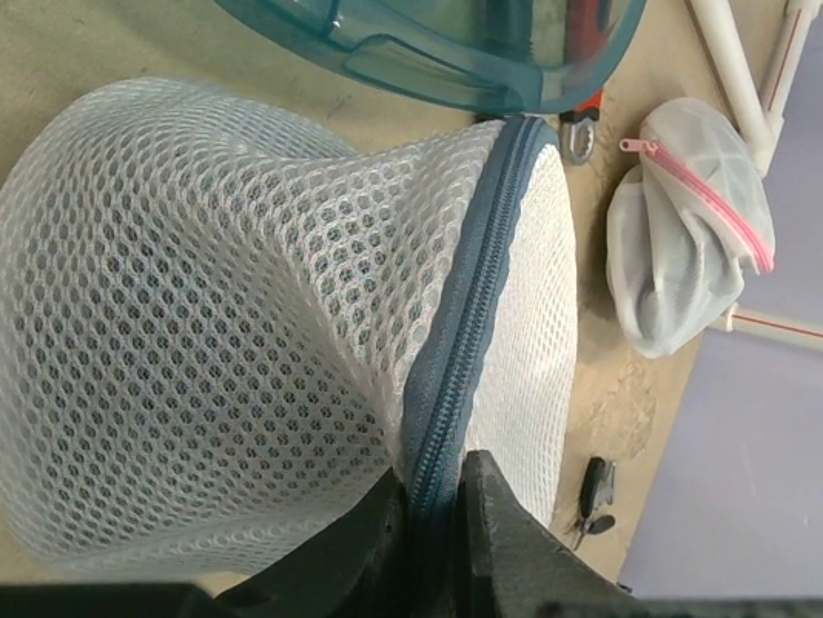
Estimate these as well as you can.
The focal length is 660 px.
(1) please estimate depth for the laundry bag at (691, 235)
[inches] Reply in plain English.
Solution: 17.4 in, roughly.
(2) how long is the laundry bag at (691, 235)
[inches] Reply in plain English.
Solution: It measures roughly 6.4 in.
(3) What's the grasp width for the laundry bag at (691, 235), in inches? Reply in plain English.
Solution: About 4.5 in, judging by the image.
